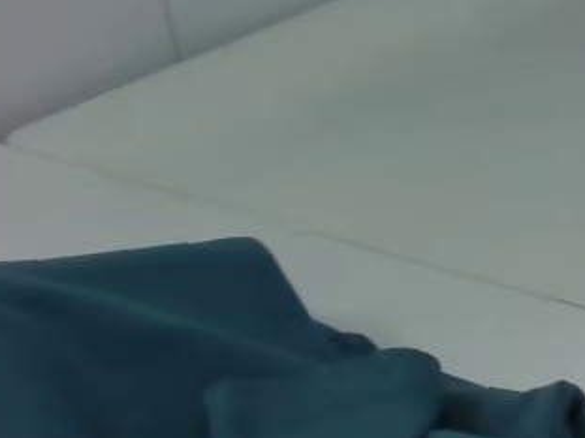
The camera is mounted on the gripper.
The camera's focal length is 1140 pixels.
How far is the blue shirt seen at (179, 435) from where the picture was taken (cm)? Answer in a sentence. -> Relative to the camera, the blue shirt seen at (179, 435) sits at a depth of 41.6 centimeters.
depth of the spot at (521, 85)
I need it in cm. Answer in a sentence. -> Relative to the camera, the spot at (521, 85) sits at a depth of 84.6 centimeters.
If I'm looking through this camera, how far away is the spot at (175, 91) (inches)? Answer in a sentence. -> In camera coordinates, the spot at (175, 91) has a depth of 38.8 inches.
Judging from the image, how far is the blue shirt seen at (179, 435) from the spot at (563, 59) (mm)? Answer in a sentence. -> From the blue shirt seen at (179, 435) to the spot at (563, 59) it is 570 millimeters.
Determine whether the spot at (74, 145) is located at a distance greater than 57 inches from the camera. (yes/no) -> no
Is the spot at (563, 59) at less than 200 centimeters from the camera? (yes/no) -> yes
